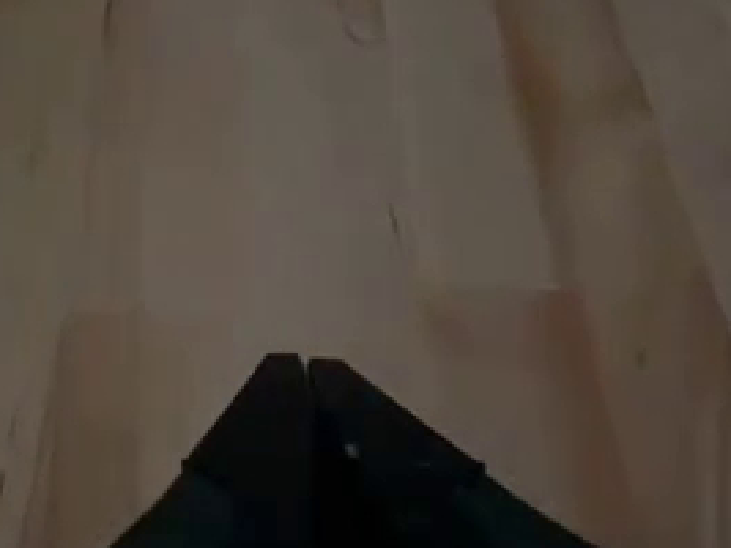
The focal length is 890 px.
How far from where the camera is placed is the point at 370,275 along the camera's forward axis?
0.238 metres

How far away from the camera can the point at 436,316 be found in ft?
0.778

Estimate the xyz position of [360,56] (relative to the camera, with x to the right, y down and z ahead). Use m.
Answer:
(-0.003, -0.069, 0.283)

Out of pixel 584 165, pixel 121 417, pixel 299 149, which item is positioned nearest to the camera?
pixel 121 417

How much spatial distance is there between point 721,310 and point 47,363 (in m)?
0.188

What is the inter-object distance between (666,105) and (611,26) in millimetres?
38

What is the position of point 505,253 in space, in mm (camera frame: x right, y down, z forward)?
(38, -6, 256)

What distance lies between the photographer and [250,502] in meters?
0.068

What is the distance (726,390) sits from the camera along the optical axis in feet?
0.831

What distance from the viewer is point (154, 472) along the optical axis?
190mm

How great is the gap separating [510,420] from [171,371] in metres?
0.085

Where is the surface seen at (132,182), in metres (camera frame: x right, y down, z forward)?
(-0.062, -0.024, 0.230)

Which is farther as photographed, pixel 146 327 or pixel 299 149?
pixel 299 149

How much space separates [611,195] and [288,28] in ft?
0.369

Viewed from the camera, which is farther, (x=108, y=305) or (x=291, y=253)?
(x=291, y=253)

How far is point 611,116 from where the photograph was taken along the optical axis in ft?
0.995

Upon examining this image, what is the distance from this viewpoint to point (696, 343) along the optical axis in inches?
10.21

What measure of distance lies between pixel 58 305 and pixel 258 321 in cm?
4.9

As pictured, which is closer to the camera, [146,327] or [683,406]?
[146,327]

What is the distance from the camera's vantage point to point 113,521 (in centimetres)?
18.2

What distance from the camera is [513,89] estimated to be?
0.296 meters

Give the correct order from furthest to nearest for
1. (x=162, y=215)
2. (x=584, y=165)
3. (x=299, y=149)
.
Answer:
(x=584, y=165) → (x=299, y=149) → (x=162, y=215)

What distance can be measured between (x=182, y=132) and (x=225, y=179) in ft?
0.064
